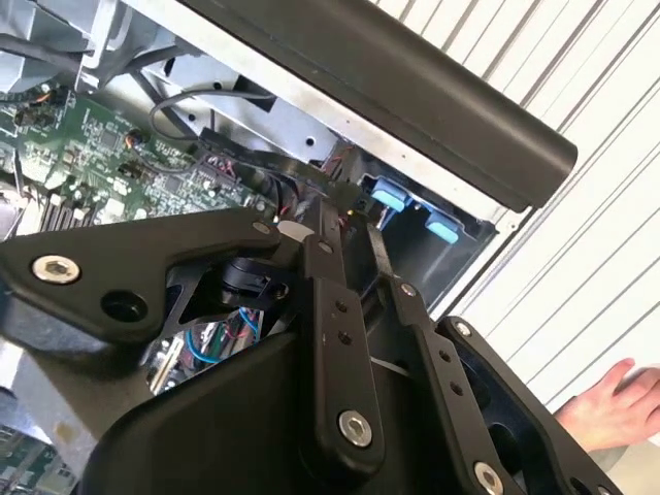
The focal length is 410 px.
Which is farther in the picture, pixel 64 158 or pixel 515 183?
pixel 64 158

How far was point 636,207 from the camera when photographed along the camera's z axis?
34.7 centimetres

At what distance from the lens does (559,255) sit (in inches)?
14.51

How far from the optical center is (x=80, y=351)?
6.4 cm

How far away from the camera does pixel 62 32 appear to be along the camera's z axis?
0.775 feet

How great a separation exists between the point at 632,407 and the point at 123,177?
65.8 cm

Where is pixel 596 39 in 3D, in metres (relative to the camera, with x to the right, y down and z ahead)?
(0.196, -0.151, 0.296)

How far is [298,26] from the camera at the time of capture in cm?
15.6

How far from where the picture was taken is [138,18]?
19.0 cm

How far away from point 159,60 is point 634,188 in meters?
0.372

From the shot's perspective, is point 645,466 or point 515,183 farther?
point 645,466

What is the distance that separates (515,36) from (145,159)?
0.300 m

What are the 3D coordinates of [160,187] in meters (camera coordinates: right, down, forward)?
(-0.141, -0.049, 0.341)

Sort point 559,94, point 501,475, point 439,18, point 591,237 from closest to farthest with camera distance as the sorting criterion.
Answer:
point 501,475, point 439,18, point 559,94, point 591,237

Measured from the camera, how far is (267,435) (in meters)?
0.066

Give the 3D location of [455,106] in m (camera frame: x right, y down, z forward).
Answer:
(0.052, -0.057, 0.167)

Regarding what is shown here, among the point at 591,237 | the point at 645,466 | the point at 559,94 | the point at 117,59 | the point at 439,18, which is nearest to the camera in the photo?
the point at 117,59

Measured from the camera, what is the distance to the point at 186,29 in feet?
0.520

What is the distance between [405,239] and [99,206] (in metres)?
0.260

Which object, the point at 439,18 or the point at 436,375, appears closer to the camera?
the point at 436,375

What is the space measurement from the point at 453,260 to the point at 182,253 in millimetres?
167

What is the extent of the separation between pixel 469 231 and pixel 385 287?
0.311ft

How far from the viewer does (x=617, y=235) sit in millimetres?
358
